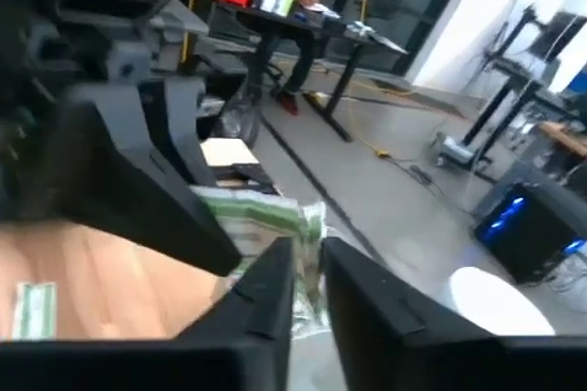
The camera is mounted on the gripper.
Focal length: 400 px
Operator: By how much should the gripper move forward to bring its tips level with the green-white strip seen at column 37, row 295? In millimeters, please. Number only.
Robot: 252
Operator: to point at the green-white strip seen at column 37, row 295 how must the gripper move in left right and up down
In millimeters, please.
Robot: left by 263, down by 203
